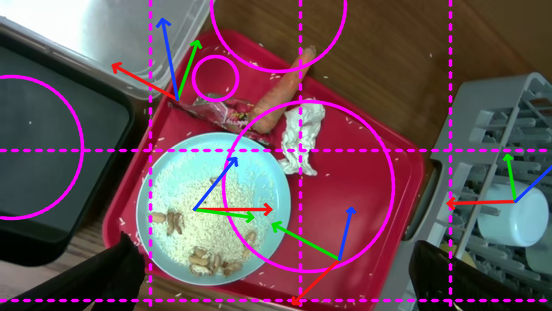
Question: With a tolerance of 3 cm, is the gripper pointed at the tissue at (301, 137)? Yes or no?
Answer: No

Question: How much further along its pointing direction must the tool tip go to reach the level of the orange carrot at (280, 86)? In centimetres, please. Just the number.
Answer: 27.6

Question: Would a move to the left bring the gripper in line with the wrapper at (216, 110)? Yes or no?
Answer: Yes

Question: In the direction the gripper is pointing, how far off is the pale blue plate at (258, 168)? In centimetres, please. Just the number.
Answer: 24.7

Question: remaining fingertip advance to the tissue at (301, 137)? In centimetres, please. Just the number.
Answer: 26.4

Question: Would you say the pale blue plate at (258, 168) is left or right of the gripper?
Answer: left

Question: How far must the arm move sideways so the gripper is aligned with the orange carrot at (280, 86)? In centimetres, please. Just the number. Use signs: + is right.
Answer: +0.5

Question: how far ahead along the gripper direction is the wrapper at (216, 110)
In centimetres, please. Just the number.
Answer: 26.0

